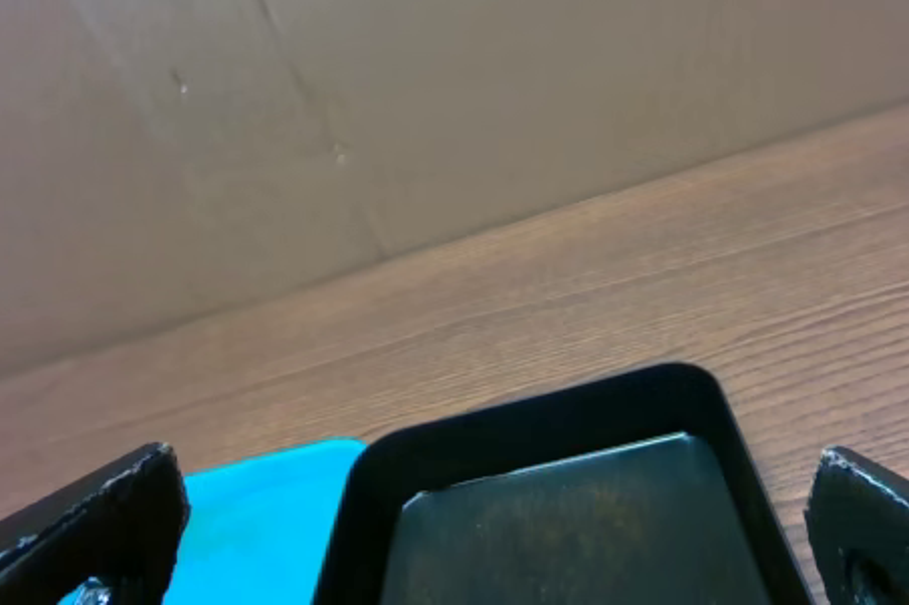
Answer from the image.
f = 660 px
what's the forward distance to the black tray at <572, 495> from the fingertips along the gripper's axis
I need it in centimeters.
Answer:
Approximately 17 cm.
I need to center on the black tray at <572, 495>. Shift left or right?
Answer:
Right.
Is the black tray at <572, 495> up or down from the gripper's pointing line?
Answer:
Down.
